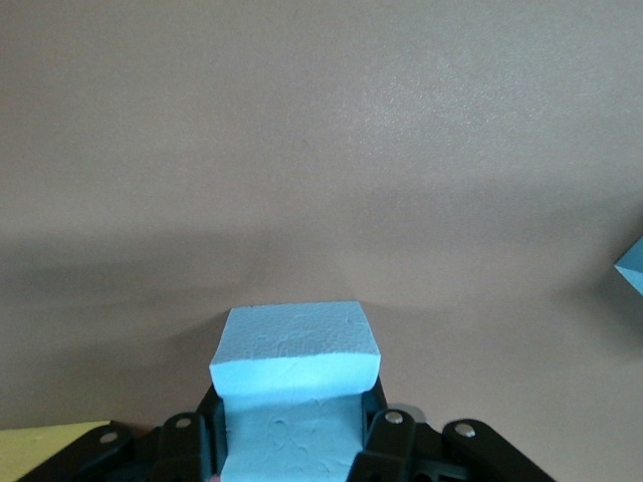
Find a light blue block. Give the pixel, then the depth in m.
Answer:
[293, 386], 0.126 m

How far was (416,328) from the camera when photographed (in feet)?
0.63

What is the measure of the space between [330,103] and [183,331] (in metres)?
0.13

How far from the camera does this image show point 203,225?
0.18 metres

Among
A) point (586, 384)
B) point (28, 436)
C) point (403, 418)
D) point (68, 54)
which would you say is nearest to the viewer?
point (403, 418)

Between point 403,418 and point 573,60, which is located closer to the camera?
point 403,418

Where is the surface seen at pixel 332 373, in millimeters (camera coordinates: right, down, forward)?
(3, 43, 127)

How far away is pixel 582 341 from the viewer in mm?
200

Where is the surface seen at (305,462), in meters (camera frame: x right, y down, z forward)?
(-0.006, 0.073, 0.128)

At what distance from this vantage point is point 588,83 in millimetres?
178

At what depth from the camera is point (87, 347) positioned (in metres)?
0.18

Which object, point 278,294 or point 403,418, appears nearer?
point 403,418

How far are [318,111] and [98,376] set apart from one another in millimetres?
162

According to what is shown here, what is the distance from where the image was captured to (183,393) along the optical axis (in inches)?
7.45

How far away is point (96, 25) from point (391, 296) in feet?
0.57

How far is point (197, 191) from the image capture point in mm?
175

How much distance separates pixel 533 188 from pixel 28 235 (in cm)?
23.4

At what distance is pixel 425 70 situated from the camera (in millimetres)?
172
